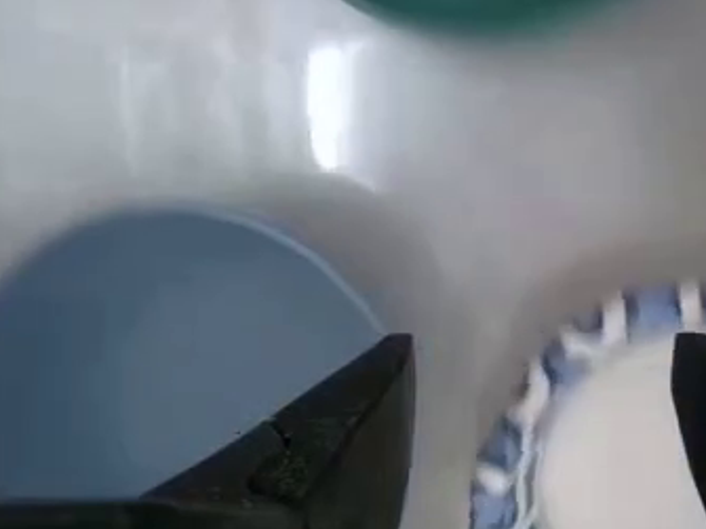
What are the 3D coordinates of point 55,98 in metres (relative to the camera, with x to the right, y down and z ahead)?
(-0.115, -0.066, 0.294)

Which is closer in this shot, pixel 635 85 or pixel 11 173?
pixel 635 85

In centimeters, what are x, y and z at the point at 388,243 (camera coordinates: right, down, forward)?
(1.5, -0.8, 27.2)

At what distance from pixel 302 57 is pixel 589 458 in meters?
0.198

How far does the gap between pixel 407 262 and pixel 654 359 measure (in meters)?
0.107

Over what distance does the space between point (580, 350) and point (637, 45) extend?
0.118 metres

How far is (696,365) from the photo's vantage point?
0.088 m

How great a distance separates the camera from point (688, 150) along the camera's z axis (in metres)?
0.244

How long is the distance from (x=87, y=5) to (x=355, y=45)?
0.355 feet

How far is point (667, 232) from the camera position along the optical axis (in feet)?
0.822

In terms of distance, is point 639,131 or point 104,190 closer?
point 639,131

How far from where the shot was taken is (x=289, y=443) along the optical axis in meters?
0.072

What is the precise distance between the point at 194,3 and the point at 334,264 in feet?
0.377

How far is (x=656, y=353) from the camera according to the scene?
0.853ft

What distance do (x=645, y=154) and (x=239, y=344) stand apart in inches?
6.79

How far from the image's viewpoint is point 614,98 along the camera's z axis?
0.246 m

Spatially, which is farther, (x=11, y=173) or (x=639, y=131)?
(x=11, y=173)

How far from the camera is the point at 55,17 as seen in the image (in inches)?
11.48

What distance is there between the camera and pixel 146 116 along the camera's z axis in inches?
11.25

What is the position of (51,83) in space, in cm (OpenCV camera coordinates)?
(-11.7, -7.2, 29.3)

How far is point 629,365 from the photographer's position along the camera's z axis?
26.3 cm
